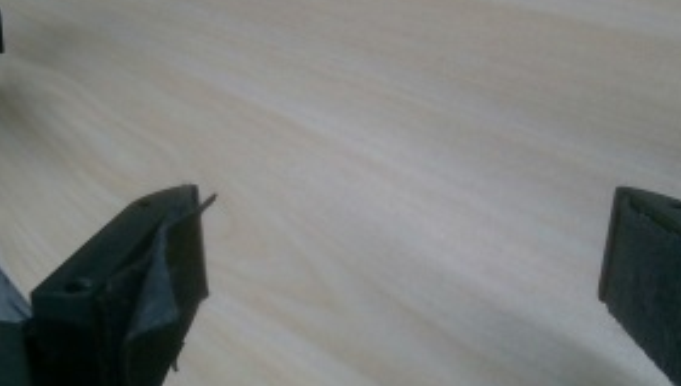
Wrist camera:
Is the point at (x=233, y=207) nearer than 5 inches to the camera or not? no
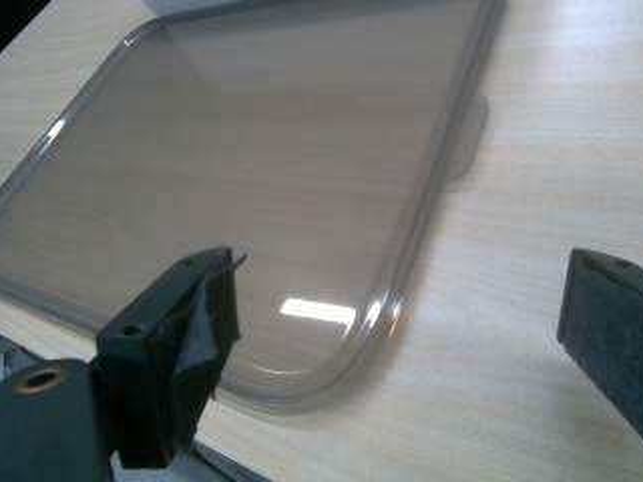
Is the point at (x=581, y=45) nearer than 10 inches to the camera or not? yes
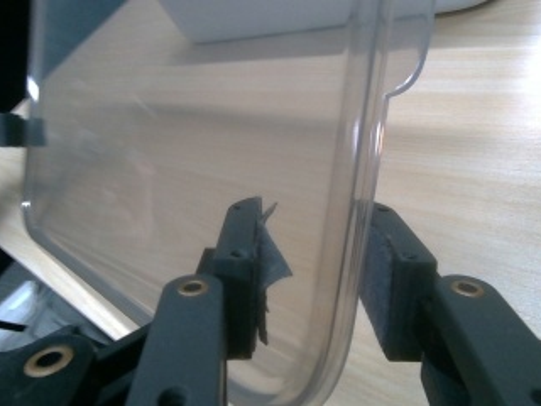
Is the point at (x=508, y=278) nearer than 9 inches to the camera or not? yes
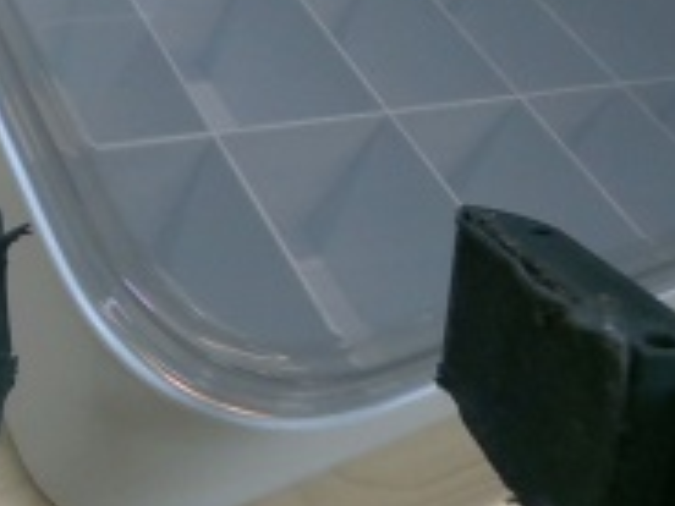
Is the point at (x=75, y=401) nearer than 7.8 inches to the camera or not? yes
